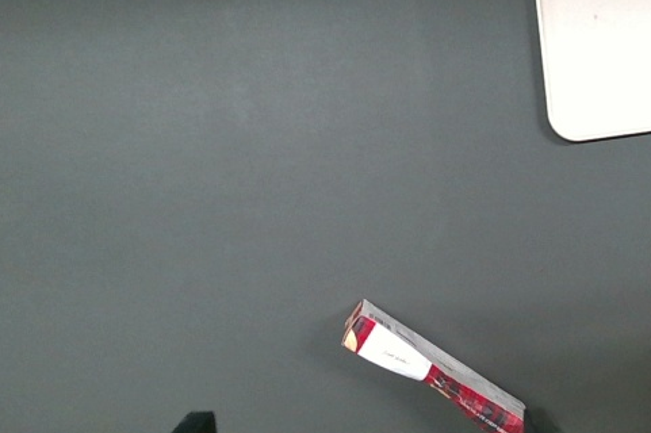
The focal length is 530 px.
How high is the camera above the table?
24.3 inches

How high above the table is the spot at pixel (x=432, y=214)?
0.0 inches

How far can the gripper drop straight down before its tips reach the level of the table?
18.1 inches

